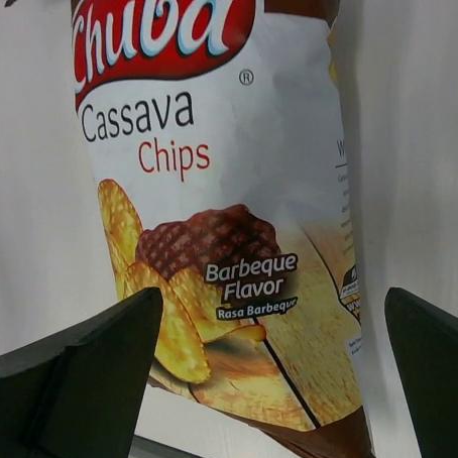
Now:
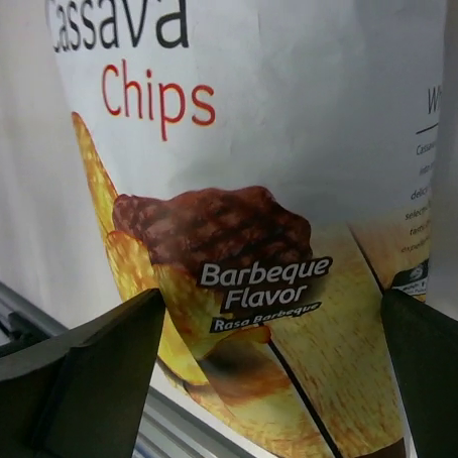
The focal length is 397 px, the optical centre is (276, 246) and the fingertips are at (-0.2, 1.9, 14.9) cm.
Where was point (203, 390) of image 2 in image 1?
[206, 385]
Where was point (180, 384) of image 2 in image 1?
[184, 387]
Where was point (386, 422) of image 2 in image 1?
[350, 393]
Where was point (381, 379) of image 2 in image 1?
[343, 361]
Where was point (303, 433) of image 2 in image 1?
[288, 407]
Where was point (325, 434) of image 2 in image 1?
[306, 408]
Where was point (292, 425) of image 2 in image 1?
[280, 400]
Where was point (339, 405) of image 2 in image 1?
[315, 384]
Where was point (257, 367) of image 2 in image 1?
[254, 357]
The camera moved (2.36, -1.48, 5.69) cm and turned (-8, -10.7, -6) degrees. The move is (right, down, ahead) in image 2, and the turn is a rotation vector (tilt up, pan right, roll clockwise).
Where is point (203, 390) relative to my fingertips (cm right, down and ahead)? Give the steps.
Match in image 1: (206, 385)
Lens distortion: small
Without the rotation = (206, 385) rotated by (8, 10.7, 6) degrees = (271, 320)
Shift in y = 320 - 390 = -70 px
Pixels from centre = 320 - 246 = 74 px
Depth = (focal length * move down - pixels from centre * move ahead) / shift = (397 * (-1.48) - 74 * 5.69) / (-70) = (-587.56 - 421.06) / (-70) = -1008.62 / (-70) = 14.4 cm
Right of the camera = (x - centre x) * depth / focal length = (203 - 276) * 14.4 / 397 = -2.6 cm
Down from the camera = (y - centre y) * depth / focal length = (390 - 246) * 14.4 / 397 = 5.2 cm
Offset = (right, down, depth) - fingertips = (-2.6, 5.2, 14.4) - (-0.2, 1.9, 14.9) = (-2.4, 3.3, -0.5) cm
Between the fingers? maybe
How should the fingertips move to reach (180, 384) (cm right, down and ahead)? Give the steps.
Match in image 1: (184, 387)
Lens distortion: small
Without the rotation = (184, 387) rotated by (8, 10.7, 6) degrees = (251, 318)
Shift in x = 251 - 180 = 71 px
Pixels from centre = 251 - 276 = -25 px
Depth = (focal length * move right - pixels from centre * move ahead) / shift = (397 * 2.36 - (-25) * 5.69) / 71 = (936.92 - (-142.25)) / 71 = 1079.17 / 71 = 15.2 cm
Right of the camera = (x - centre x) * depth / focal length = (180 - 276) * 15.2 / 397 = -3.7 cm
Down from the camera = (y - centre y) * depth / focal length = (384 - 246) * 15.2 / 397 = 5.3 cm
Offset = (right, down, depth) - fingertips = (-3.7, 5.3, 15.2) - (-0.2, 1.9, 14.9) = (-3.5, 3.4, 0.3) cm
Between the fingers? no
